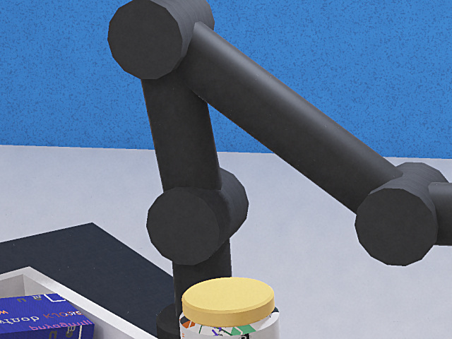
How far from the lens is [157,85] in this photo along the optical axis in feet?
4.36

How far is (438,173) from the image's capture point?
1337 millimetres

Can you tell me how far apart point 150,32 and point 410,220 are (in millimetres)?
293

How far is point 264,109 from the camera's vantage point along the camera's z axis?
4.285ft

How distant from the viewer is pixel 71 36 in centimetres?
461.4

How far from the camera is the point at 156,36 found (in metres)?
1.30

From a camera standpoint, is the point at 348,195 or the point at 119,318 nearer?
the point at 119,318

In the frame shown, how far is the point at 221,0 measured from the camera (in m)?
4.42

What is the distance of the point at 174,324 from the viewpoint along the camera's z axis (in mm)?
1394

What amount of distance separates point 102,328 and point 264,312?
0.483 feet

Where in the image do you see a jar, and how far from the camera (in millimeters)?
(229, 310), 1134 millimeters

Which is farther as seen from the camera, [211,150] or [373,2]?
[373,2]

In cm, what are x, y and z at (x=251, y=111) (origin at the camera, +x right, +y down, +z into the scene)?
(2.4, -5.3, 130.8)

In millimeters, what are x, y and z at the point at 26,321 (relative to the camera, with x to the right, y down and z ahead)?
(-166, 126, 1175)

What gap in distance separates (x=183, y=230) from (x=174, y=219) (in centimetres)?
1.3

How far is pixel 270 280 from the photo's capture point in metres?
3.46

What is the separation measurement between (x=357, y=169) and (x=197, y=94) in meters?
0.17

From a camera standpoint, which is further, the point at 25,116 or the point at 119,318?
the point at 25,116
